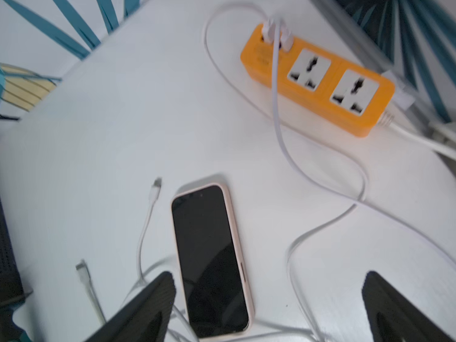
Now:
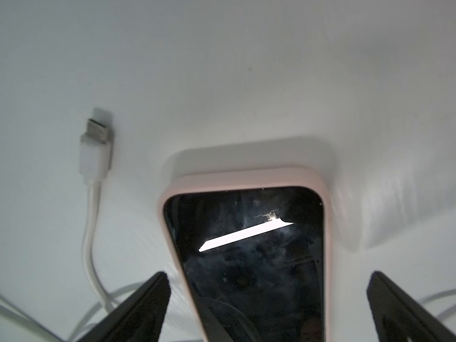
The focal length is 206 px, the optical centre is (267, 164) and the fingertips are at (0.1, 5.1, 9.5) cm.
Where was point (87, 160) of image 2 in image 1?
[152, 191]
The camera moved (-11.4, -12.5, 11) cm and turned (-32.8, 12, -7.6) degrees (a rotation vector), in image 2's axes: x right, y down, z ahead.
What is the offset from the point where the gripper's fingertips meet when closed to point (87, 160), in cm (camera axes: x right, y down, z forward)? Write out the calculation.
In image 1: (152, 191)
Lens distortion: small, but non-square pixels can throw off triangulation
Estimated depth ≈ 8.7 cm
Right of the camera = (x - centre x) × depth / focal length = (87 - 267) × 8.7 / 206 = -7.6 cm
Down from the camera = (y - centre y) × depth / focal length = (160 - 164) × 8.7 / 206 = -0.2 cm
Offset = (right, down, depth) - fingertips = (-7.6, -0.2, 8.7) - (0.1, 5.1, 9.5) = (-7.7, -5.3, -0.8) cm
Between the fingers? no
